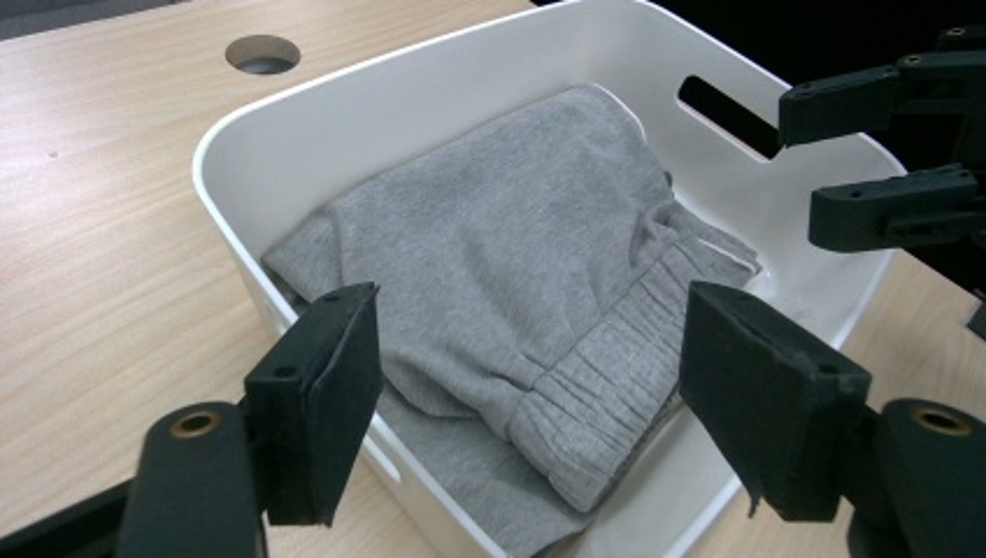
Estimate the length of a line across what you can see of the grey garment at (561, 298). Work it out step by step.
Physical span ≈ 16.5 cm
Edges: (416, 158), (665, 398)
Span in pixels = √((665 - 416)² + (398 - 158)²) = 346 px
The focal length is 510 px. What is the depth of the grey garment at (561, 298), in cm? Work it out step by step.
Distance = focal length × physical span / span in pixels = 510 × 16.5 / 346 = 24.3 cm
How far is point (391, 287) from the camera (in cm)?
22.9
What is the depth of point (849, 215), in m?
0.158
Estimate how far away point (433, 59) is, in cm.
23.7
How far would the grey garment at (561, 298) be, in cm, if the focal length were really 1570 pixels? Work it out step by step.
Distance = focal length × physical span / span in pixels = 1570 × 16.5 / 346 = 74.9 cm
